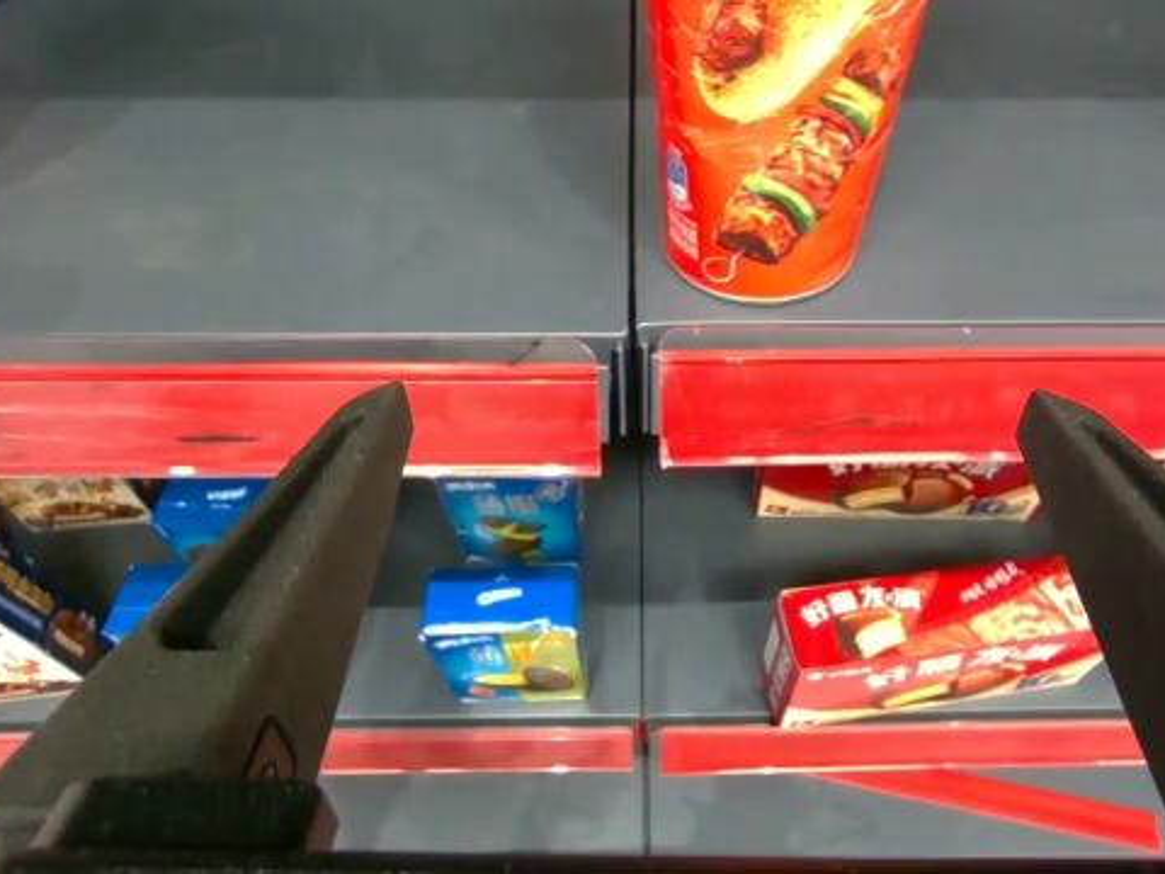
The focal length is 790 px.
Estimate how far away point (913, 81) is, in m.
0.331
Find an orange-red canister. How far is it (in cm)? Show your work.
Location: (777, 146)
Edge pixels: (661, 151), (884, 151)
Apparent size = 884 - 661 = 223 px
True size: about 6.5 cm
Depth = focal length * true size / apparent size = 790 * 6.5 / 223 = 23.0 cm
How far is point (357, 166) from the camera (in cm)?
32.3
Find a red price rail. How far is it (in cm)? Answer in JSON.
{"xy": [256, 418], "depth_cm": 25.5}
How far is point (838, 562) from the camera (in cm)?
62.1
